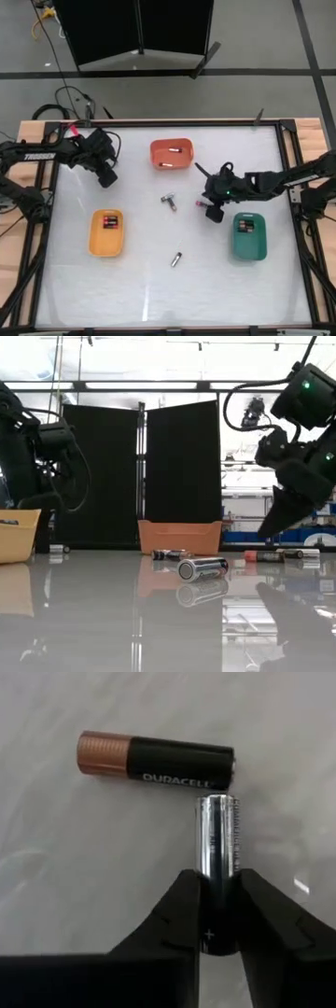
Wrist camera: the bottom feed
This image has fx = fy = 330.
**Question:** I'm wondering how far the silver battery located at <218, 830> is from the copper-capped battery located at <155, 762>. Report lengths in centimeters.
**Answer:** approx 3.1 cm

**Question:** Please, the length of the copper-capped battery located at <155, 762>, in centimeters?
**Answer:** Best guess, 5.1 cm.

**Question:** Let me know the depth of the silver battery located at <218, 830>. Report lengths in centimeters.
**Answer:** I'd say 9.8 cm.

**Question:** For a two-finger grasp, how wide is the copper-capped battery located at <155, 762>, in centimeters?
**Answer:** Probably around 1.4 cm.

